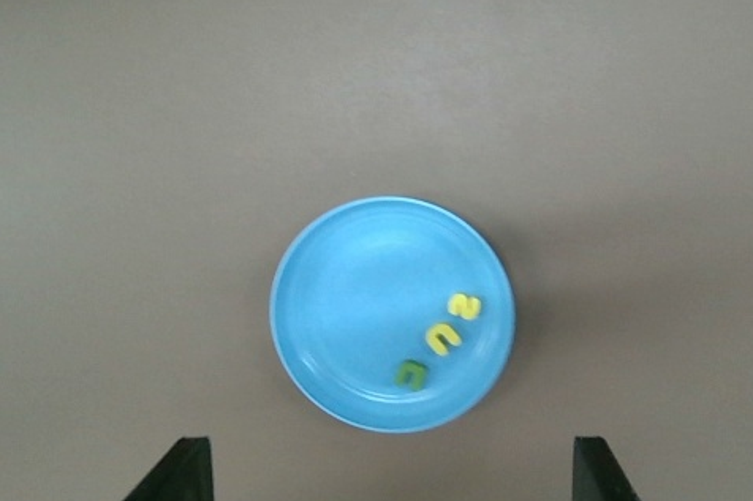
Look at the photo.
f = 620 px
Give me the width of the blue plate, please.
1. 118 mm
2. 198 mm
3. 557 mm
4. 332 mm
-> 2. 198 mm
